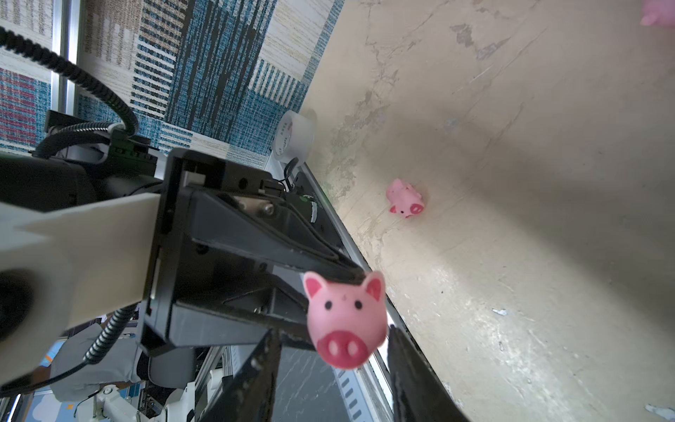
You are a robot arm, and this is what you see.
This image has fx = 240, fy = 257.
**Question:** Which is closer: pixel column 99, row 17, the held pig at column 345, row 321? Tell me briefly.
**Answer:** The held pig at column 345, row 321 sits closer.

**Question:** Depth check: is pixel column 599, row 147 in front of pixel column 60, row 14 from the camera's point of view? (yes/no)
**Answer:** yes

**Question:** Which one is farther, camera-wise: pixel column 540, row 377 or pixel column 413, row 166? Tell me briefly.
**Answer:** Pixel column 413, row 166 is further.

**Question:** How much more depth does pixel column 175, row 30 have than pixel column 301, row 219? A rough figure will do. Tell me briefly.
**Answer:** 0.32 m.

